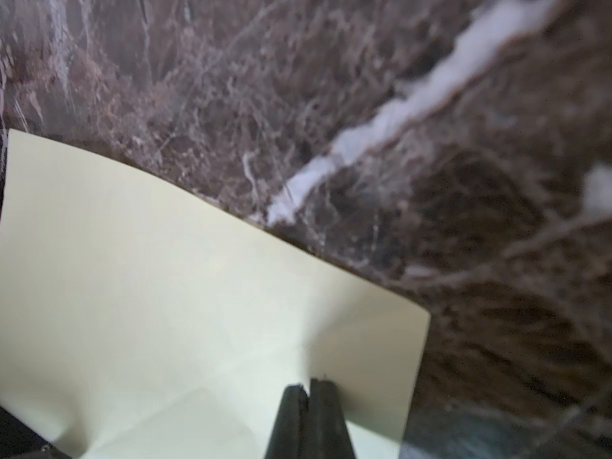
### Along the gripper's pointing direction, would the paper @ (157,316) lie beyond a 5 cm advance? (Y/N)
N

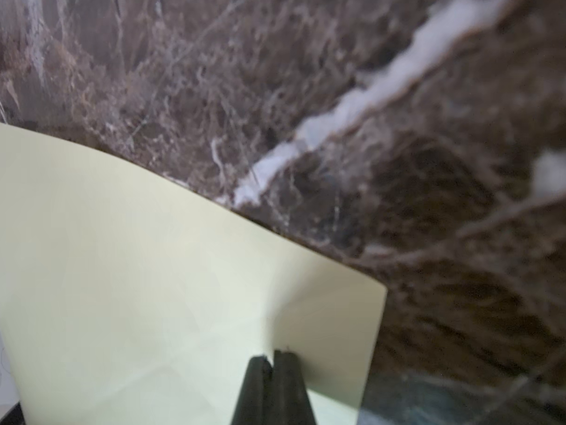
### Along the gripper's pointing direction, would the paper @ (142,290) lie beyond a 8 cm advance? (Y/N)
N

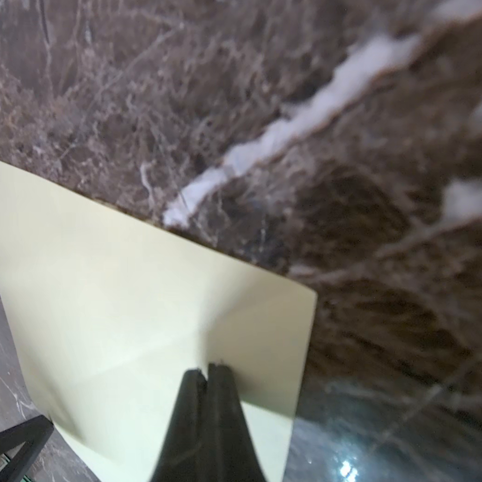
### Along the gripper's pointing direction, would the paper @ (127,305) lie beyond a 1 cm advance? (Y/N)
Y

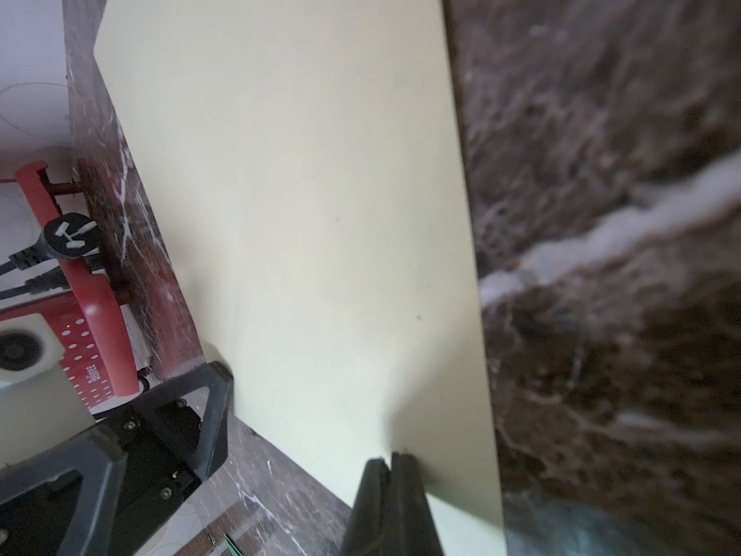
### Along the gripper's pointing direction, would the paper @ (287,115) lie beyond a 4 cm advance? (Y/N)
N

